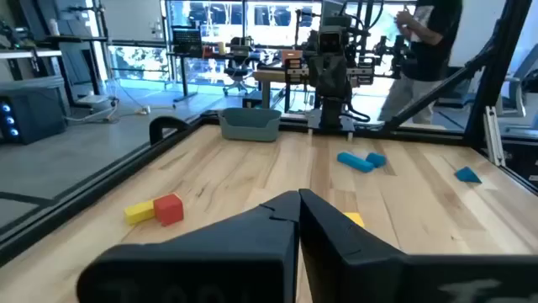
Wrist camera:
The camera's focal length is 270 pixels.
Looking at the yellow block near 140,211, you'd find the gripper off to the right in this shot.
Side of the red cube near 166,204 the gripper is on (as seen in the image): right
